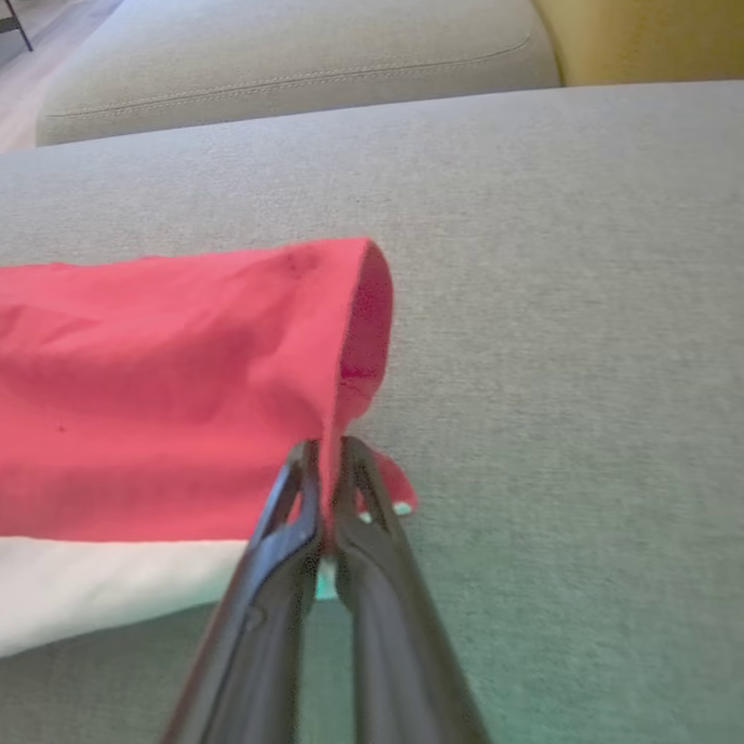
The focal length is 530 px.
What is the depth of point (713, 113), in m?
0.283
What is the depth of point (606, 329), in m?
0.190
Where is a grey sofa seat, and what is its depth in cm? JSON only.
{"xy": [286, 47], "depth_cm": 51.7}
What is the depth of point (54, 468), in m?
0.146
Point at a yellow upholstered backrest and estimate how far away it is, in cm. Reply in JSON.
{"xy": [641, 30], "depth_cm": 42.0}
